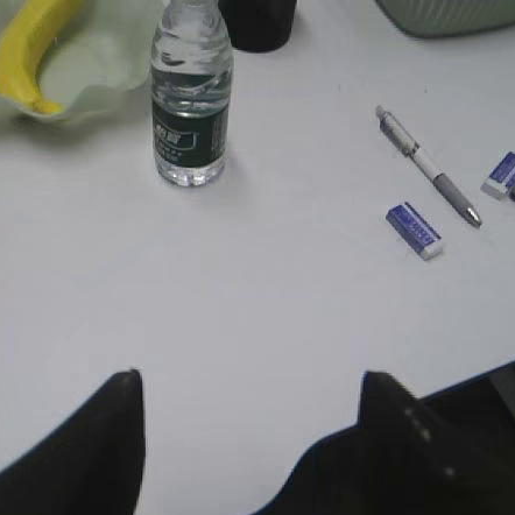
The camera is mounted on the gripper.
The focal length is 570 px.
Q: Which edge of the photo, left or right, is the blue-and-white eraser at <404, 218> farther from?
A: left
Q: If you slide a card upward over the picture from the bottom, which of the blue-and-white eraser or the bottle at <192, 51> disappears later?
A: the bottle
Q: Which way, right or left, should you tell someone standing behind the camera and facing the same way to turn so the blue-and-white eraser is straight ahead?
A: right
